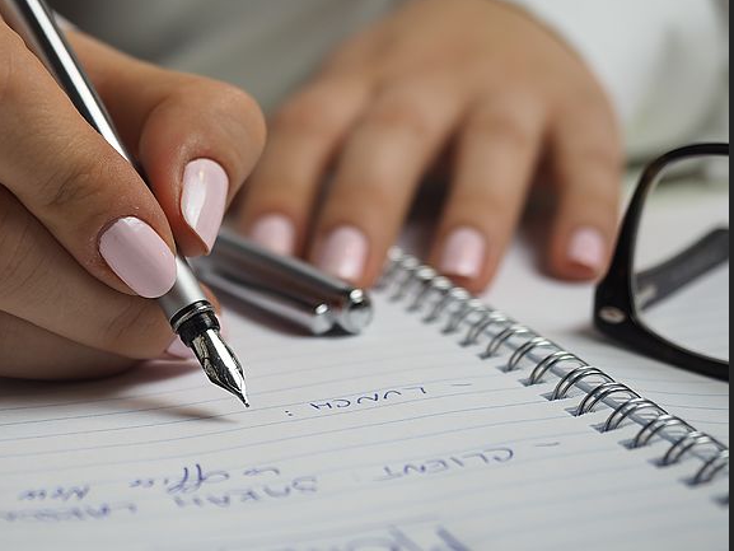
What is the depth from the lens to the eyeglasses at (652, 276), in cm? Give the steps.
Edges: (697, 143), (697, 374)
Physical span across the line of sight ~ 8.5 cm
Apparent span = 374 - 143 = 231 px
Focal length ~ 1070 px
Distance = focal length * physical span / apparent span = 1070 * 8.5 / 231 = 39.4 cm
